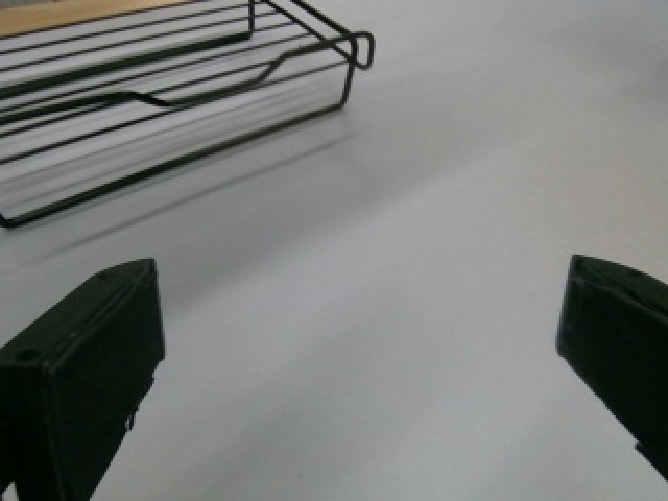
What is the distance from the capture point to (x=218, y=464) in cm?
14.2

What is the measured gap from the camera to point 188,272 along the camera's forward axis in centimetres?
18.9

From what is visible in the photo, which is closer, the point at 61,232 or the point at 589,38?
the point at 61,232

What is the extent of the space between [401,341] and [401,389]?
0.02 metres

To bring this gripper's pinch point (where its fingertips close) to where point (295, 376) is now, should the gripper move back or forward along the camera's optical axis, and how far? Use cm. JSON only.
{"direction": "forward", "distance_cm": 5.1}

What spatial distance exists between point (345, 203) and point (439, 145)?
0.08 m

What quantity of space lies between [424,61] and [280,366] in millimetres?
270

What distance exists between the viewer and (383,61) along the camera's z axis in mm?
335

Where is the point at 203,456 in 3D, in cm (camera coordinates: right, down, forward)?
(-4.2, 6.6, 14.3)

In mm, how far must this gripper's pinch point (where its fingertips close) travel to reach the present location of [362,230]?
107

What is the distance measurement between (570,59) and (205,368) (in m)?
0.38

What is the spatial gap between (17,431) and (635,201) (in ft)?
0.98

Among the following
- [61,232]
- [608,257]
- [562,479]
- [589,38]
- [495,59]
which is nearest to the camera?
[562,479]

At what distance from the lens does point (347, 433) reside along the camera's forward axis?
15.4cm

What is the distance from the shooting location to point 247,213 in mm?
216

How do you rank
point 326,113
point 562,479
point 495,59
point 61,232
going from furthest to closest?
point 495,59 → point 326,113 → point 61,232 → point 562,479

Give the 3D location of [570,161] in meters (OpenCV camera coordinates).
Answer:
(0.143, -0.054, 0.280)

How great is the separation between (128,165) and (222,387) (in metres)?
0.13

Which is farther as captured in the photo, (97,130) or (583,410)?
(97,130)

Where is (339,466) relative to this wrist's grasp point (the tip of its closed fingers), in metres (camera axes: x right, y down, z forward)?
(-0.003, 0.063, 0.033)

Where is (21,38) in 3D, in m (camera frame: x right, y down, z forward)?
(-0.211, -0.143, 0.294)

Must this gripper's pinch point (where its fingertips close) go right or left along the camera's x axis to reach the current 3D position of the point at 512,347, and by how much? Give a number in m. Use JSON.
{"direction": "right", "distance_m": 0.068}

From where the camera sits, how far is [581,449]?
0.16 metres

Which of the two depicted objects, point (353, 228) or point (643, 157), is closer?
point (353, 228)

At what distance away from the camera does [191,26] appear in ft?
1.09

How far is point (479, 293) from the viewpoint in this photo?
8.00 inches

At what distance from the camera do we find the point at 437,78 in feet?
1.08
